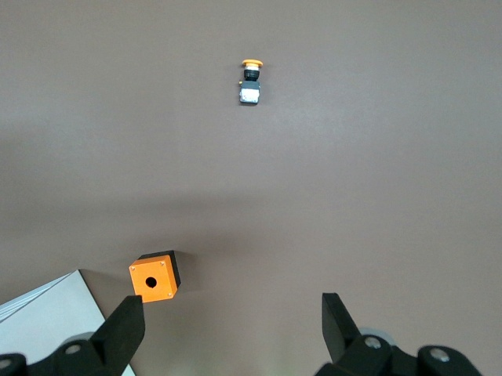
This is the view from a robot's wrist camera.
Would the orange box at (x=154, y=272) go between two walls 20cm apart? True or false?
true
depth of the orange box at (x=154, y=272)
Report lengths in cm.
Roughly 57.9cm.
